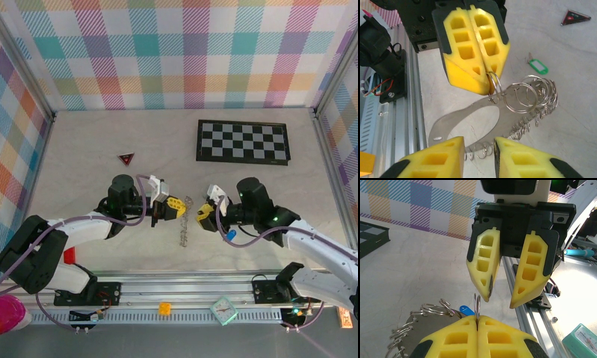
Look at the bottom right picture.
Which has the larger depth value, the point at (579,346) or the point at (531,338)? Answer in a sentence.
=> Comparing how far the point at (579,346) and the point at (531,338) are from the camera, the farther is the point at (579,346).
Estimate depth: the point at (556,190). [m] Answer in a sentence.
=> By my estimate, the point at (556,190) is 0.211 meters from the camera.
Please report the distance between the lens and the point at (570,341). [m] Answer in a sentence.
=> From where the picture was taken, the point at (570,341) is about 0.282 meters away.
Quick one: depth of the blue-headed key at pixel (466,310) (m)? Answer in a sentence.
=> By my estimate, the blue-headed key at pixel (466,310) is 0.312 meters from the camera.
From the blue-headed key at pixel (466,310), how far is the point at (590,335) (m)? Answer in a sentence.
=> The blue-headed key at pixel (466,310) and the point at (590,335) sit about 0.261 meters from each other.
distance from camera to the point at (590,335) (m)? Answer in a sentence.
=> From the viewpoint of this photo, the point at (590,335) is 0.298 meters away.
So how far away from us is the point at (390,285) in this picture (m)? Answer in a sentence.
=> Relative to the camera, the point at (390,285) sits at a depth of 0.322 meters.
